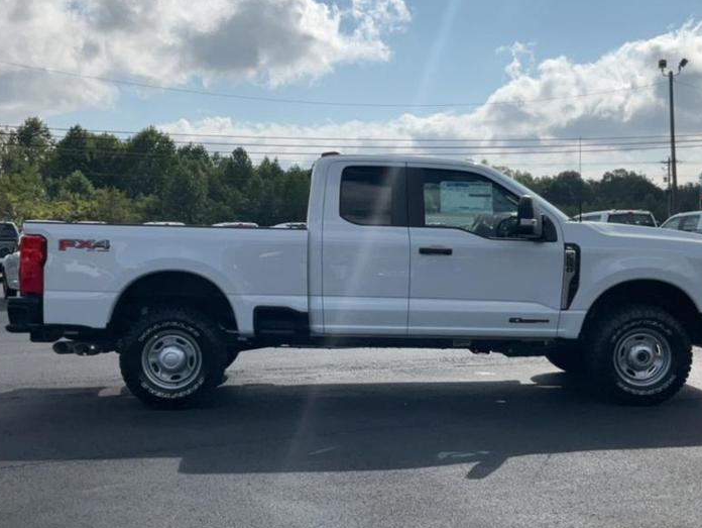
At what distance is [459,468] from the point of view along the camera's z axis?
19.8ft

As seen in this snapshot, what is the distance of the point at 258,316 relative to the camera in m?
8.07

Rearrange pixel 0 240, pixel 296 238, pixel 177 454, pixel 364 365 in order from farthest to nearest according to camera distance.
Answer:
pixel 0 240 → pixel 364 365 → pixel 296 238 → pixel 177 454

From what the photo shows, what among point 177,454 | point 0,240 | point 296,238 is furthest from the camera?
point 0,240

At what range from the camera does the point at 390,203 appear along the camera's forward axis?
26.9 feet

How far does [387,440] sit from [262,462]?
108 cm

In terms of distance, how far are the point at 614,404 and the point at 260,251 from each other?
352 centimetres

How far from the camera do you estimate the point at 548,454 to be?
645 centimetres

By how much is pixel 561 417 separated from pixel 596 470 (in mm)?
1797

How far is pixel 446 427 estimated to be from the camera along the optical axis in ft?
24.1

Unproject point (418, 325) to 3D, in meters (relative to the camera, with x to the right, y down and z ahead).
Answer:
(0.59, 0.54, 8.07)

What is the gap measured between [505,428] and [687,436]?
4.58 feet

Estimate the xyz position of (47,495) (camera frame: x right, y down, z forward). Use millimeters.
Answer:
(-1825, 1392, 5516)

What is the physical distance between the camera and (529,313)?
26.7 ft

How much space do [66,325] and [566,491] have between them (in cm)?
462

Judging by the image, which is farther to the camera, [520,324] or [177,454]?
[520,324]

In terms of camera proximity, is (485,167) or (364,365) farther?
(364,365)

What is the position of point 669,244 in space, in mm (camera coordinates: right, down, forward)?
(2898, -175, 8265)

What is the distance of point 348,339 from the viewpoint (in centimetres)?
813

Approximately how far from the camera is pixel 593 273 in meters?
8.17

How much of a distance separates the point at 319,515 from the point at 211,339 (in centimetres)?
320

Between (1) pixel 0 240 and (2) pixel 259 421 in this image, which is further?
(1) pixel 0 240

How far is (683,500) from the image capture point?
5.29 meters
